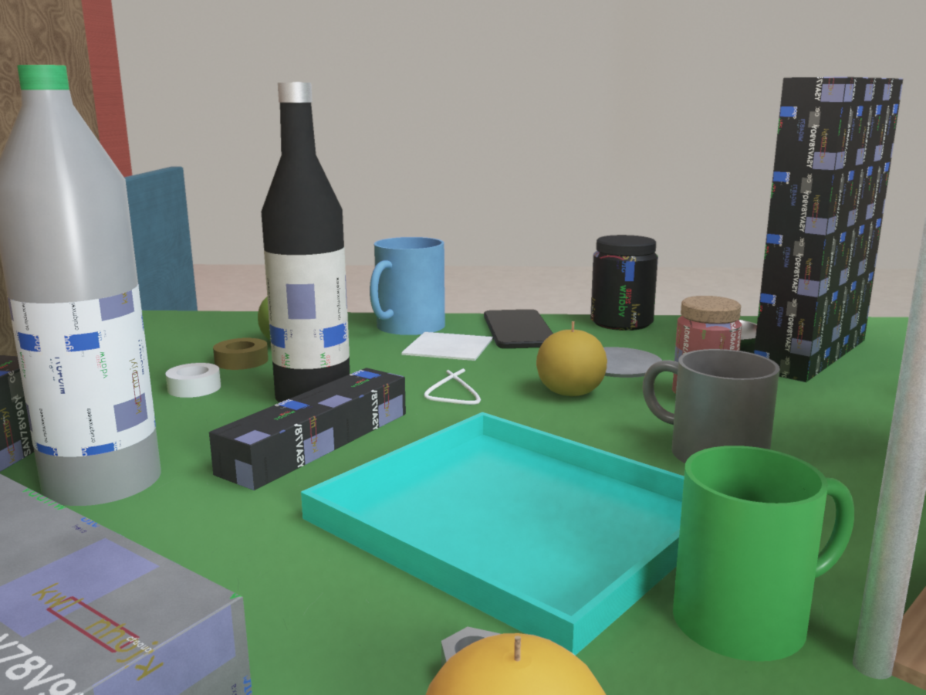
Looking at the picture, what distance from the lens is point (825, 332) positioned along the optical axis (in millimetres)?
880

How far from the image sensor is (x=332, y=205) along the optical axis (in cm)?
76.6

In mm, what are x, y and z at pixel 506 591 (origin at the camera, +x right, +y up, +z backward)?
(25, -139, -471)

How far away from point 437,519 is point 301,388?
26.4 cm

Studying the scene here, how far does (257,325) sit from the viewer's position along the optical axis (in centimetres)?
108.4

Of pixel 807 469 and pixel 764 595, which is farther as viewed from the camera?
pixel 807 469

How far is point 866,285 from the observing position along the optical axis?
0.965m

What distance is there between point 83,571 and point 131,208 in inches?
68.06

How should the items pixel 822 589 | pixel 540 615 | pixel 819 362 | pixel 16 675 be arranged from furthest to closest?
pixel 819 362 → pixel 822 589 → pixel 540 615 → pixel 16 675

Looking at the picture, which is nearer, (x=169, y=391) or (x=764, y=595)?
(x=764, y=595)

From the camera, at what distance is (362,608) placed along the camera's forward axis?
491 mm

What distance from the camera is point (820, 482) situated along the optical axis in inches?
17.52

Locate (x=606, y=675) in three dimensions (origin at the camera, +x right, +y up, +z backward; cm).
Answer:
(7.5, -17.2, -43.4)

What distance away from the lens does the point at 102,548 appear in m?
0.445

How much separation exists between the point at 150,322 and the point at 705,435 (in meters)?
0.759

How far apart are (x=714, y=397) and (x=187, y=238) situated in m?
1.986

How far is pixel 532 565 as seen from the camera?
0.529 m
